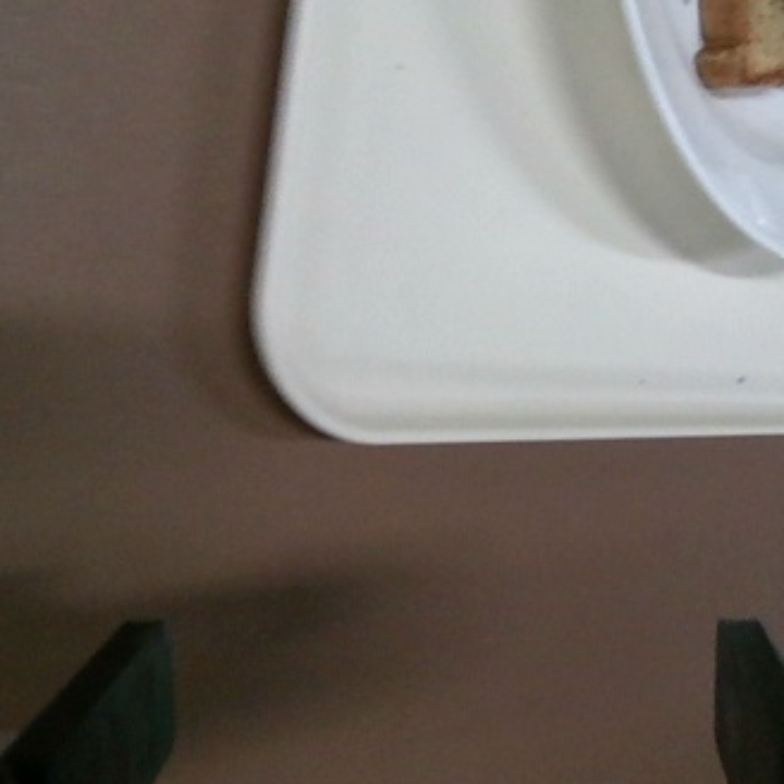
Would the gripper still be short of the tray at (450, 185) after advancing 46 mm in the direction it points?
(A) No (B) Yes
(B)

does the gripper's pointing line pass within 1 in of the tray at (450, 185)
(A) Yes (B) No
(B)

